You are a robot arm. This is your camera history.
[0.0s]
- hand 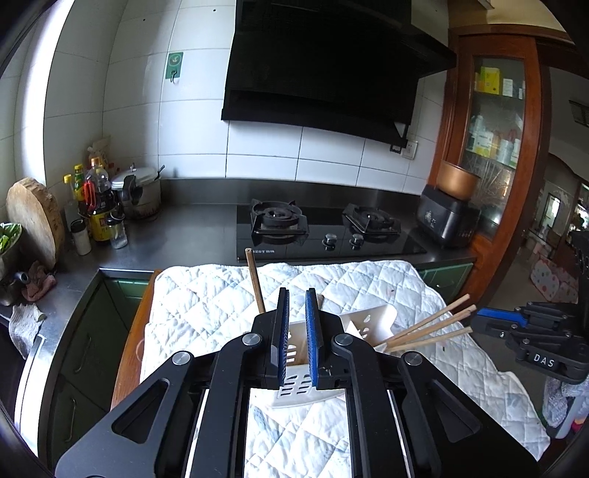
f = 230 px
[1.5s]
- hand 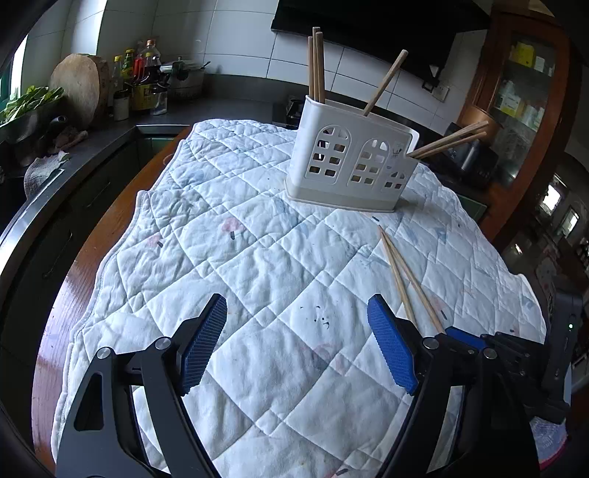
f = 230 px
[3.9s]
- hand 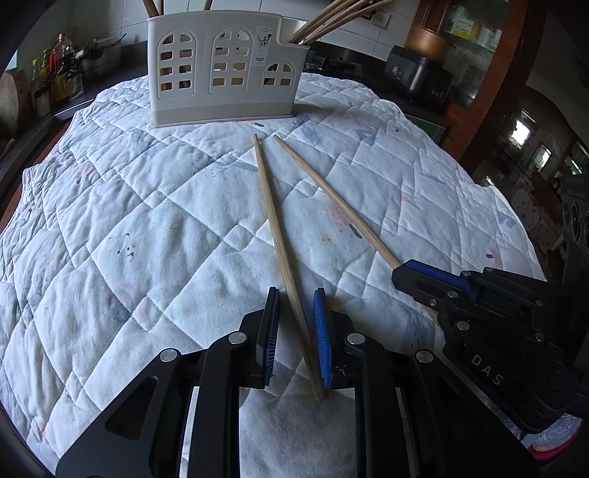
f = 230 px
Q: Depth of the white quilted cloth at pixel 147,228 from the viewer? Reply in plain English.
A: The image puts the white quilted cloth at pixel 147,228 at a depth of 13.2 cm.
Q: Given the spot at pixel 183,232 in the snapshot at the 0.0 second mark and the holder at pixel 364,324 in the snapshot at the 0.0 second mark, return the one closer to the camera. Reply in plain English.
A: Comparing the spot at pixel 183,232 in the snapshot at the 0.0 second mark and the holder at pixel 364,324 in the snapshot at the 0.0 second mark, the smaller distance from the camera belongs to the holder at pixel 364,324 in the snapshot at the 0.0 second mark.
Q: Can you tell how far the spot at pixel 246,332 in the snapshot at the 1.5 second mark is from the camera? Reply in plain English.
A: From the look of it, the spot at pixel 246,332 in the snapshot at the 1.5 second mark is 17.2 cm from the camera.
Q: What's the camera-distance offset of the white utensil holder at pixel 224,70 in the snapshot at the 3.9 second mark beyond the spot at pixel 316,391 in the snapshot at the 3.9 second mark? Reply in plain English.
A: The extra depth of the white utensil holder at pixel 224,70 in the snapshot at the 3.9 second mark over the spot at pixel 316,391 in the snapshot at the 3.9 second mark is 9.6 cm.
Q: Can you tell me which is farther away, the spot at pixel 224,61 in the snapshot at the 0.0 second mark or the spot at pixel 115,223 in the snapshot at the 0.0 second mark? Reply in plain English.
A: For the spot at pixel 224,61 in the snapshot at the 0.0 second mark versus the spot at pixel 115,223 in the snapshot at the 0.0 second mark, the deeper object is the spot at pixel 224,61 in the snapshot at the 0.0 second mark.
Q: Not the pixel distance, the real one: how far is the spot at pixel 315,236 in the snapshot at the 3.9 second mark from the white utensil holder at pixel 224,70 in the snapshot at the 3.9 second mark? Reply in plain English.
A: The segment joining the spot at pixel 315,236 in the snapshot at the 3.9 second mark and the white utensil holder at pixel 224,70 in the snapshot at the 3.9 second mark has a length of 21.0 cm.
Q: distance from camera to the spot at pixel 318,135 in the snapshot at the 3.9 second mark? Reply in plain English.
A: The camera sees the spot at pixel 318,135 in the snapshot at the 3.9 second mark at a depth of 25.9 cm.
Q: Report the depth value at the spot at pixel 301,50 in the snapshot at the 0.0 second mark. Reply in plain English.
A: The depth of the spot at pixel 301,50 in the snapshot at the 0.0 second mark is 67.7 cm.
